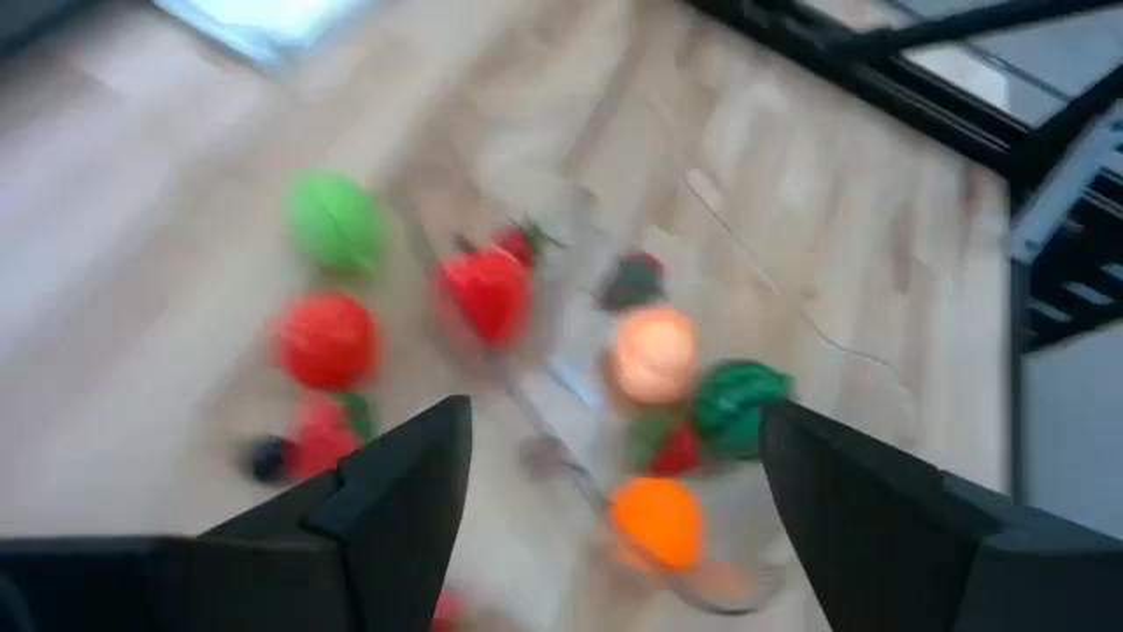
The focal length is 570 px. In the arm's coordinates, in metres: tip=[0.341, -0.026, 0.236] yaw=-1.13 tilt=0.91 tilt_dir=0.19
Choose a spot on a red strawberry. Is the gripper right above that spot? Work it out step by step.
Red strawberry: at (676, 459)
Spot straight below the gripper: (460, 566)
Gap right in the image ≈ 0.115 m
Gap up in the image ≈ 0.056 m
Image right, in the arm's axes = (cos(yaw), sin(yaw)) = (cos(-1.13), sin(-1.13)) = (0.427, -0.904)
Image up, in the arm's axes = (-sin(yaw), cos(yaw)) = (0.904, 0.427)
Move = gap right * image right + gap up * image up = 0.115 * (0.427, -0.904) + 0.056 * (0.904, 0.427) = (0.100, -0.080) m
Target = tip + move = (0.341, -0.026) + (0.100, -0.080) = (0.441, -0.106) m
Distance to move = sqrt(0.100^2 + (-0.080)^2) = 0.128 m
Lined up (within 0.02 m)? 0.128 >= 0.02, so no
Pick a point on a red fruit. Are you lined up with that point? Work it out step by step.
Red fruit: at (325, 330)
Spot straight below the gripper: (460, 566)
Gap right in the image ≈ -0.085 m
Gap up in the image ≈ 0.105 m
Image right, in the arm's axes = (cos(yaw), sin(yaw)) = (cos(-1.13), sin(-1.13)) = (0.427, -0.904)
Image up, in the arm's axes = (-sin(yaw), cos(yaw)) = (0.904, 0.427)
Move = gap right * image right + gap up * image up = -0.085 * (0.427, -0.904) + 0.105 * (0.904, 0.427) = (0.059, 0.122) m
Target = tip + move = (0.341, -0.026) + (0.059, 0.122) = (0.400, 0.096) m
Distance to move = sqrt(0.059^2 + 0.122^2) = 0.136 m
Lined up (within 0.02 m)? 0.136 >= 0.02, so no
